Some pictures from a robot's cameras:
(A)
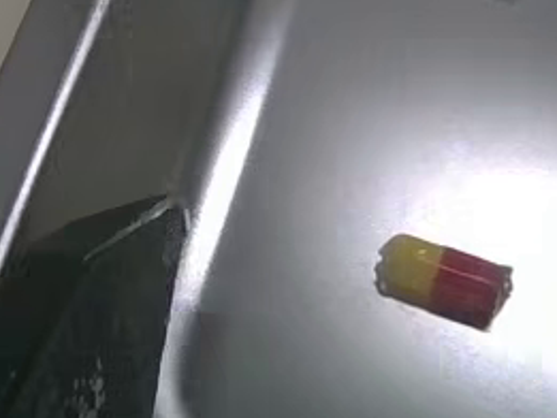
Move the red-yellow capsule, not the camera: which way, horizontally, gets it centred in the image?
left
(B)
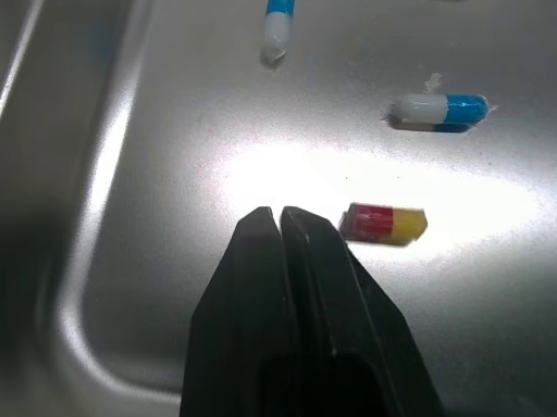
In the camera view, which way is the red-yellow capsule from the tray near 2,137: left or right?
right
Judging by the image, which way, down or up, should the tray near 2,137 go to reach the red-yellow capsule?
down
